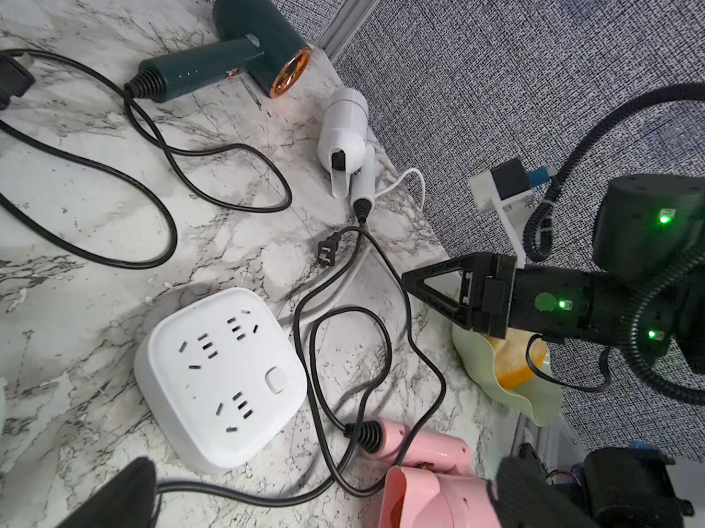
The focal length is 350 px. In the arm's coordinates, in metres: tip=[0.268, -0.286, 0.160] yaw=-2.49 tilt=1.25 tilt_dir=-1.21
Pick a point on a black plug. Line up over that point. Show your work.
Black plug: pixel (7, 82)
Going straight down, the gripper lands at: (139, 521)
Gap right in the image ~ -0.153 m
Gap up in the image ~ 0.208 m
Image right, in the arm's axes = (cos(yaw), sin(yaw)) = (cos(-2.49), sin(-2.49)) = (-0.795, -0.606)
Image up, in the arm's axes = (-sin(yaw), cos(yaw)) = (0.606, -0.795)
Move = gap right * image right + gap up * image up = -0.153 * (-0.795, -0.606) + 0.208 * (0.606, -0.795) = (0.248, -0.073) m
New position = tip + move = (0.268, -0.286) + (0.248, -0.073) = (0.516, -0.359) m
Distance to move = sqrt(0.248**2 + (-0.073)**2) = 0.259 m
Already lined up (within 0.02 m)? 0.259 >= 0.02, so no
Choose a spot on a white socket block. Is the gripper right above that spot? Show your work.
White socket block: pixel (220, 374)
Going straight down, the gripper lands at: (139, 521)
Gap right in the image ~ 0.017 m
Gap up in the image ~ 0.070 m
Image right, in the arm's axes = (cos(yaw), sin(yaw)) = (cos(-2.49), sin(-2.49)) = (-0.795, -0.606)
Image up, in the arm's axes = (-sin(yaw), cos(yaw)) = (0.606, -0.795)
Move = gap right * image right + gap up * image up = 0.017 * (-0.795, -0.606) + 0.070 * (0.606, -0.795) = (0.029, -0.066) m
New position = tip + move = (0.268, -0.286) + (0.029, -0.066) = (0.297, -0.352) m
Distance to move = sqrt(0.029**2 + (-0.066)**2) = 0.072 m
Lined up (within 0.02 m)? 0.072 >= 0.02, so no
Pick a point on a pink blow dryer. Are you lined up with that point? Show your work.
Pink blow dryer: pixel (439, 526)
Going straight down, the gripper lands at: (139, 521)
Gap right in the image ~ 0.192 m
Gap up in the image ~ 0.003 m
Image right, in the arm's axes = (cos(yaw), sin(yaw)) = (cos(-2.49), sin(-2.49)) = (-0.795, -0.606)
Image up, in the arm's axes = (-sin(yaw), cos(yaw)) = (0.606, -0.795)
Move = gap right * image right + gap up * image up = 0.192 * (-0.795, -0.606) + 0.003 * (0.606, -0.795) = (-0.151, -0.119) m
New position = tip + move = (0.268, -0.286) + (-0.151, -0.119) = (0.117, -0.405) m
Distance to move = sqrt((-0.151)**2 + (-0.119)**2) = 0.192 m
Lined up (within 0.02 m)? 0.192 >= 0.02, so no
